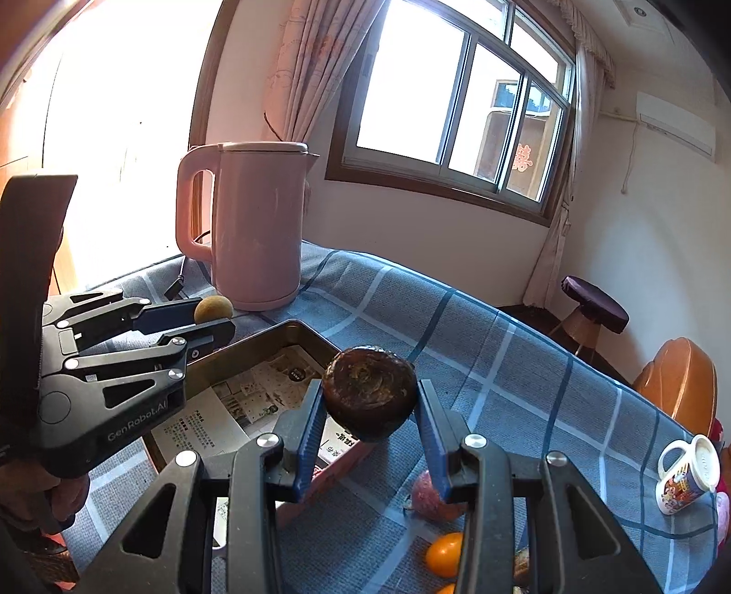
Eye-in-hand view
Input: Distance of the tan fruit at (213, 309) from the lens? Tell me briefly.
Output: Roughly 159 mm.
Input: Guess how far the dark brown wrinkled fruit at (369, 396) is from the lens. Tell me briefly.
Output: Estimated at 105 mm.
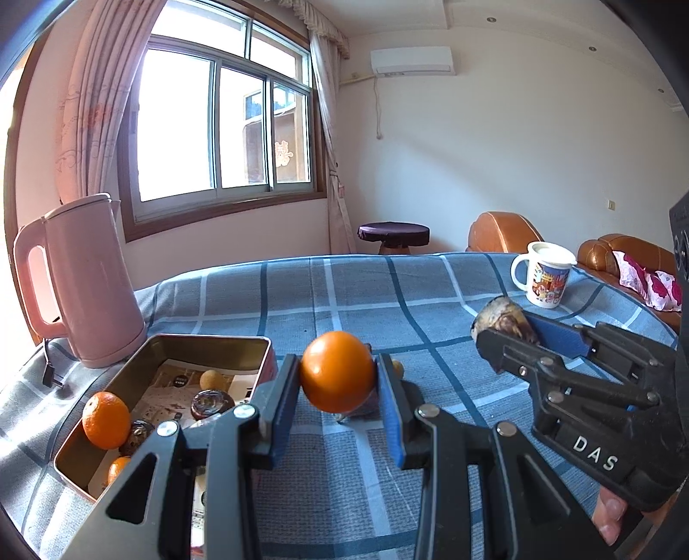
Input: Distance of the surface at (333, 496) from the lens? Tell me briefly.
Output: Roughly 136 mm.
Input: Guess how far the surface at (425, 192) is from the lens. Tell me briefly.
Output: Estimated at 2235 mm.
